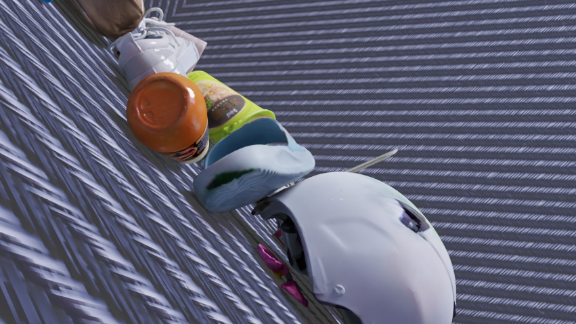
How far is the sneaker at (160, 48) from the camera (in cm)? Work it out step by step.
Edge pixels: (130, 90), (186, 38)
Physical span across the line of sight ≈ 9.3 cm
Apparent span = sqrt((186 - 130)^2 + (90 - 38)^2) = 76 px
Focal length ≈ 620 px
Distance from the camera = focal length * physical span / apparent span = 620 * 9.3 / 76 = 75.9 cm
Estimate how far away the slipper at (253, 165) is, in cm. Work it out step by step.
Edge pixels: (196, 198), (303, 146)
Physical span across the line of sight ≈ 12.0 cm
Apparent span = sqrt((303 - 196)^2 + (198 - 146)^2) = 119 px
Distance from the camera = focal length * physical span / apparent span = 620 * 12.0 / 119 = 62.5 cm
